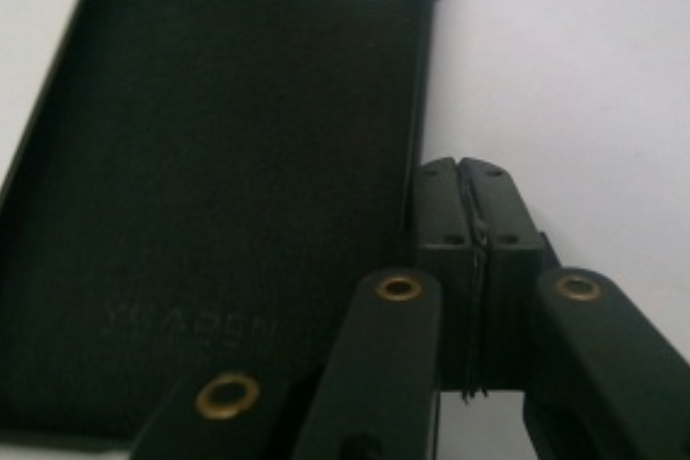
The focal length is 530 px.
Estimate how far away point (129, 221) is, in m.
0.09
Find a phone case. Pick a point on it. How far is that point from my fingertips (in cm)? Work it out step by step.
Where the fingertips would meet: at (452, 200), depth ~ 11.2 cm
Phone case: at (194, 223), depth ~ 9.2 cm
Forward = object depth - fingertip depth = 9.2 - 11.2 = -2.0 cm
Right of the fingertips ~ -4.7 cm
Down from the fingertips ~ 0.3 cm
Straight-line distance = sqrt(forward**2 + right**2 + down**2) = sqrt((-2.0)**2 + (-4.7)**2 + 0.3**2) = 5.1 cm
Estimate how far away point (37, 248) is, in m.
0.09
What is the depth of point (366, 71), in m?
0.11
